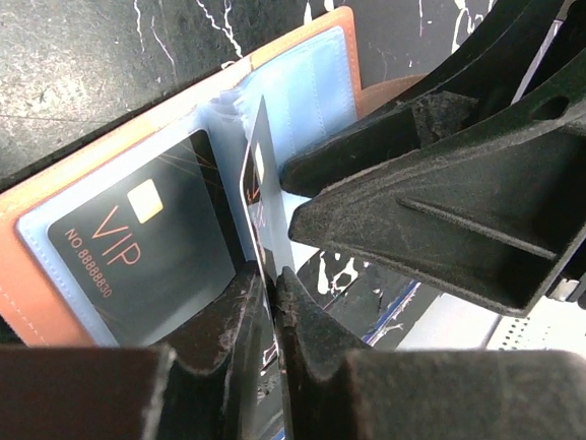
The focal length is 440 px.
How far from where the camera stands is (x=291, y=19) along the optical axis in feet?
0.517

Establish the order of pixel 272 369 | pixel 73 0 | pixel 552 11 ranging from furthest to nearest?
pixel 272 369 > pixel 552 11 > pixel 73 0

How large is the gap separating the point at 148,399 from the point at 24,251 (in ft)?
0.299

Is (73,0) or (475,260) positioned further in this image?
(475,260)

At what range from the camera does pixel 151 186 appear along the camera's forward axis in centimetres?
12.7

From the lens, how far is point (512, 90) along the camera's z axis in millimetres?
165

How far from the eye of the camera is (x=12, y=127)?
0.098m

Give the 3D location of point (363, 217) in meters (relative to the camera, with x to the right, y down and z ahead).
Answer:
(0.022, -0.001, 0.139)

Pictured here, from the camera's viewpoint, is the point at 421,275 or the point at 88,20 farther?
the point at 421,275

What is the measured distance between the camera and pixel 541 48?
167 mm

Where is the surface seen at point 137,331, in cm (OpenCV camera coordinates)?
(-5.1, 3.6, 14.1)

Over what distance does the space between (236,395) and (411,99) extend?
0.440ft

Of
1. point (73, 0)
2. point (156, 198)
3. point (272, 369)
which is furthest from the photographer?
point (272, 369)

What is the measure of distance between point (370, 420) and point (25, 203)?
102mm

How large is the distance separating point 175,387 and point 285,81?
0.137 meters

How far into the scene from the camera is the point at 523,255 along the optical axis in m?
0.142

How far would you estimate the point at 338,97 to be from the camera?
183 millimetres

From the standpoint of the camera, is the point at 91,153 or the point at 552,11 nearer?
the point at 91,153

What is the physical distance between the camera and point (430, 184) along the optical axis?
13.3 centimetres

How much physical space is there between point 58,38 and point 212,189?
6.5cm

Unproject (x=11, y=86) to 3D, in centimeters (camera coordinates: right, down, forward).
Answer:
(-6.3, -3.0, 9.5)

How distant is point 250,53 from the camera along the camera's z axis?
14.7cm

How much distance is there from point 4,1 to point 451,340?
22.78 inches
